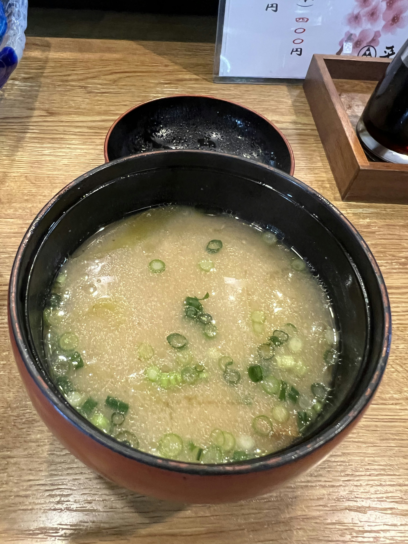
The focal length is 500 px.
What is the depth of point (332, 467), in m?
0.18
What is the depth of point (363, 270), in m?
0.17
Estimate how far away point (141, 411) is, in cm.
17.0
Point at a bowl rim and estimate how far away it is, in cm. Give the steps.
Location: (181, 465)
Opposite edges: (10, 313), (377, 386)
Apparent span = sqrt((377 - 10)^2 + (386 - 313)^2) = 374 px
Actual span ≈ 10.0 cm
Distance = focal length * actual span / apparent span = 500 * 10.0 / 374 = 13.4 cm
